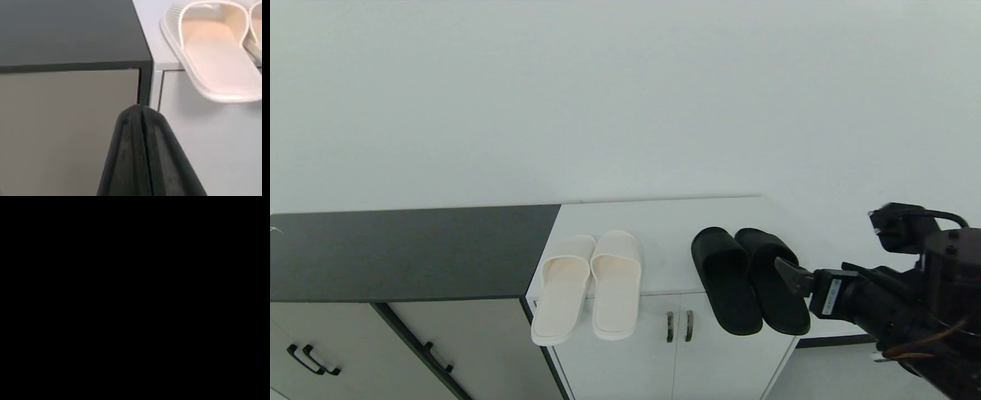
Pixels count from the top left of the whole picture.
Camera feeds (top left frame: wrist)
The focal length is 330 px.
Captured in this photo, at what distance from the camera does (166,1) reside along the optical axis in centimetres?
16.0

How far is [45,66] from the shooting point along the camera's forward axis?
111 mm

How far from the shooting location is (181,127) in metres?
0.130

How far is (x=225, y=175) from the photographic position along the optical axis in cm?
15.1

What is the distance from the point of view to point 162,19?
0.436 feet

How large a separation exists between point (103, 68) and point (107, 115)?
0.066 ft

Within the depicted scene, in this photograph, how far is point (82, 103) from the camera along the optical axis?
0.397 ft

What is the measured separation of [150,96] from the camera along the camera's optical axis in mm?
119

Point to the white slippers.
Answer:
(255, 42)

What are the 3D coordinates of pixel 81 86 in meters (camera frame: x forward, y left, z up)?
(0.117, 0.018, 0.004)

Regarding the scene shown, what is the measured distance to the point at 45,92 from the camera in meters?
0.117

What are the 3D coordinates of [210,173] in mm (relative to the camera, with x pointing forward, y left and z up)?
(149, -36, -35)
